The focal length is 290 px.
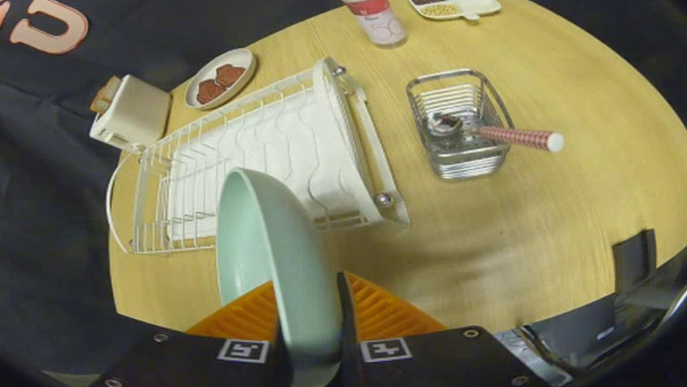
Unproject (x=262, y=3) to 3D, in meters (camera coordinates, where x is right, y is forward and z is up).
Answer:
(-0.167, 0.503, 0.487)

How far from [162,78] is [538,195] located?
89.1 centimetres

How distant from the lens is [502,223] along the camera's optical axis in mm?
278

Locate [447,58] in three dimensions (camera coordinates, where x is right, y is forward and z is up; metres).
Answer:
(0.156, 0.363, 0.218)

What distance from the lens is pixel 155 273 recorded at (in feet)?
1.473

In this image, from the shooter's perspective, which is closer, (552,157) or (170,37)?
(552,157)

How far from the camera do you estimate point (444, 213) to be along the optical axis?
0.307m

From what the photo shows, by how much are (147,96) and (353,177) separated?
0.598 m

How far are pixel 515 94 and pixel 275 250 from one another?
14.12 inches

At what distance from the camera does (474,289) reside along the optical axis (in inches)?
10.60

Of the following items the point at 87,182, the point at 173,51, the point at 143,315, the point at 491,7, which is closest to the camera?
the point at 491,7

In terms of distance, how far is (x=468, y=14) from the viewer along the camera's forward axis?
0.363 meters

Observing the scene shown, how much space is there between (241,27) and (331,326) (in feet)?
2.355

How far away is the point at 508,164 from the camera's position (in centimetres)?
29.1

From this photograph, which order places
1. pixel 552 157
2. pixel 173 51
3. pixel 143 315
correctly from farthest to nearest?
1. pixel 173 51
2. pixel 143 315
3. pixel 552 157

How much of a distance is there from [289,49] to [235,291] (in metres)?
0.504

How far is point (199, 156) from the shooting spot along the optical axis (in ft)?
1.587

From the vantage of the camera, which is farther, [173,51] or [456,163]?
[173,51]

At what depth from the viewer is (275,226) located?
0.366 ft

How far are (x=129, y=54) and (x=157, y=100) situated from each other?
197mm

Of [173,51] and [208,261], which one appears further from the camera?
[173,51]

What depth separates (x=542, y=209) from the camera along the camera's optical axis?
261mm

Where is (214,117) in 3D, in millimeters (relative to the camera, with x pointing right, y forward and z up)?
(-233, 480, 158)
